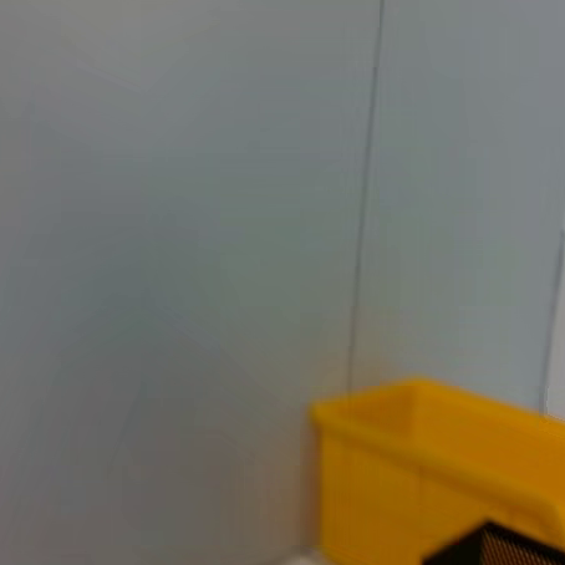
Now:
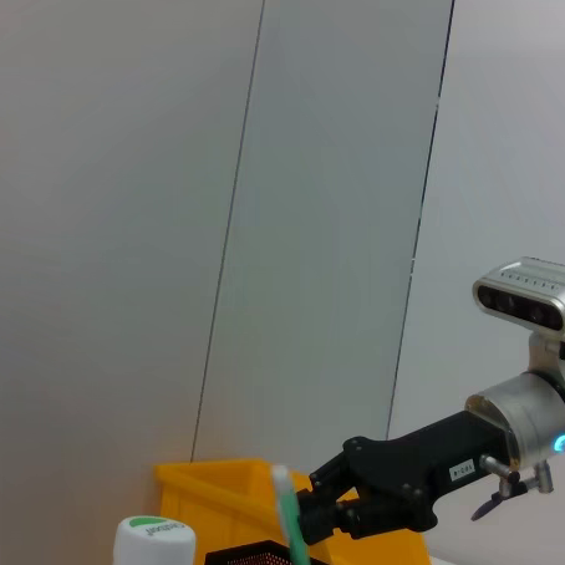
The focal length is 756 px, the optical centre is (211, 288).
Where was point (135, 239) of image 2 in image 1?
[268, 136]
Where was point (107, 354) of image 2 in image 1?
[246, 287]
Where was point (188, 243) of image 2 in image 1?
[332, 130]
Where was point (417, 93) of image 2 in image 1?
out of view
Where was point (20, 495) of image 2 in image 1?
[164, 469]
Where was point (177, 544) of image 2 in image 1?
out of view
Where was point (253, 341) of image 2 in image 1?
[411, 239]
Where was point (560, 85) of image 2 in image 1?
out of view
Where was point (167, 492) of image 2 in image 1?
[327, 436]
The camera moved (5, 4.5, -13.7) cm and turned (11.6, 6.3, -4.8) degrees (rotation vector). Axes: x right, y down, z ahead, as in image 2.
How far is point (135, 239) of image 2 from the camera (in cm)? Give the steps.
Match in image 1: (268, 136)
Lens distortion: small
Without the rotation = (268, 136) rotated by (-11.6, -6.3, 4.8) degrees = (190, 293)
Parallax in x = 190 − 135 = 55 px
Pixels from centre = 190 − 211 = -21 px
Depth = (focal length × move right − pixels from centre × move ahead) / parallax = (756 × 5 − (-21) × (-13.7)) / 55 = (3780 − 287.7) / 55 = 3492.3 / 55 = 63.5 cm
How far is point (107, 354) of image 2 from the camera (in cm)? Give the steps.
Match in image 1: (246, 287)
Lens distortion: small
Without the rotation = (246, 287) rotated by (-11.6, -6.3, 4.8) degrees = (156, 442)
Parallax in y = 442 − 354 = 88 px
Pixels from centre = 442 − 288 = 154 px
Depth = (focal length × move down − pixels from centre × move ahead) / parallax = (756 × 4.5 − 154 × (-13.7)) / 88 = (3402 − (-2109.8)) / 88 = 5511.8 / 88 = 62.6 cm
